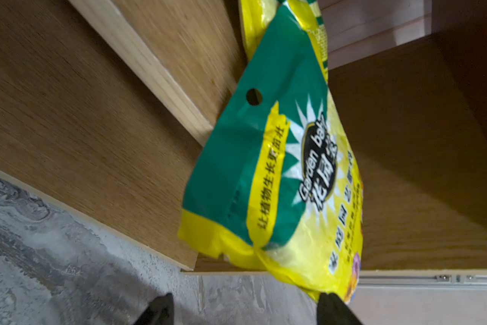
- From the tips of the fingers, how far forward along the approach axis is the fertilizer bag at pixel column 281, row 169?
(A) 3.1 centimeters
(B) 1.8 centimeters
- A
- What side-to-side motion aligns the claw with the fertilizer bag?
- right 1.5 centimeters
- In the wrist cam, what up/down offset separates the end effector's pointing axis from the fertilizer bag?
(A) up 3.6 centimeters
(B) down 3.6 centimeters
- A
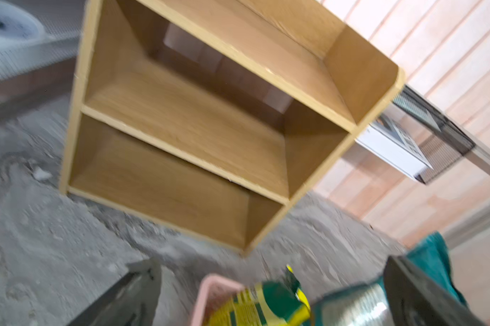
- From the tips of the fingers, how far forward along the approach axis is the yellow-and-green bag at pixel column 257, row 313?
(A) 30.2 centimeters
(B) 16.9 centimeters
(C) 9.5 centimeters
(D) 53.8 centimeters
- C
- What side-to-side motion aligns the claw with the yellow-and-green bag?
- left 1.7 centimeters
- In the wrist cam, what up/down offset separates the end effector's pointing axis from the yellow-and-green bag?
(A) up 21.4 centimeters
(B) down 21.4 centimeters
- B
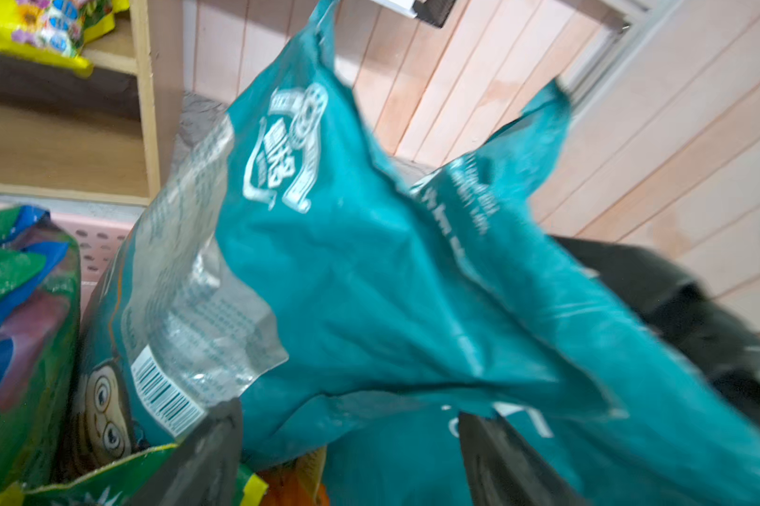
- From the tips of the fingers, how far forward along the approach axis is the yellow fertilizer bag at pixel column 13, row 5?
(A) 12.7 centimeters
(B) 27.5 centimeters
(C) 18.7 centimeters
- C
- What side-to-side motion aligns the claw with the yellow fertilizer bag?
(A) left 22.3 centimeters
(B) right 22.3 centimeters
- A
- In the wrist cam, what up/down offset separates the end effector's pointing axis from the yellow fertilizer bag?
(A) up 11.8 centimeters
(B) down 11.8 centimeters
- A
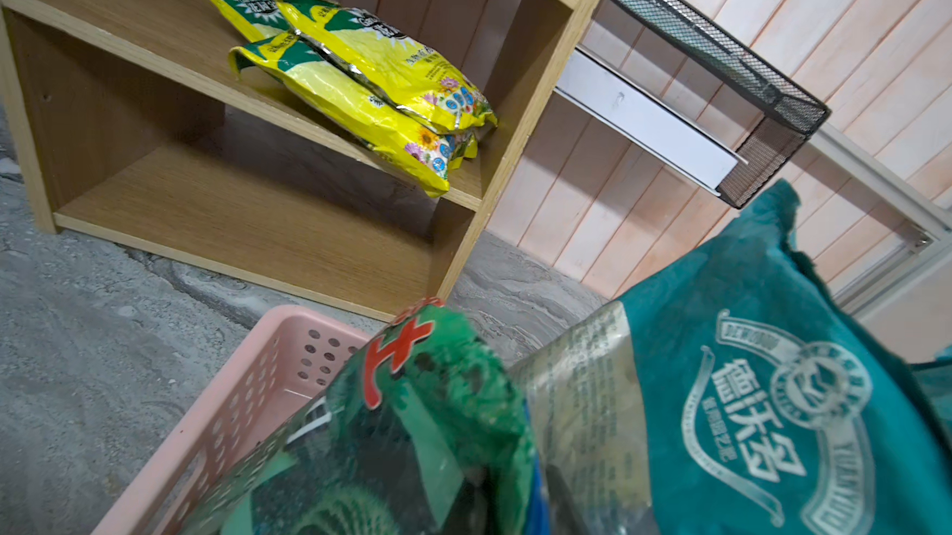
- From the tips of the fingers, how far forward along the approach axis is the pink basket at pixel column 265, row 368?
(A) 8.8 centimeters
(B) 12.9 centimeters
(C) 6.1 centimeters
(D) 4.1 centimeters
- B
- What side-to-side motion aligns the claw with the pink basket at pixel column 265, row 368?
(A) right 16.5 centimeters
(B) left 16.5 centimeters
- B
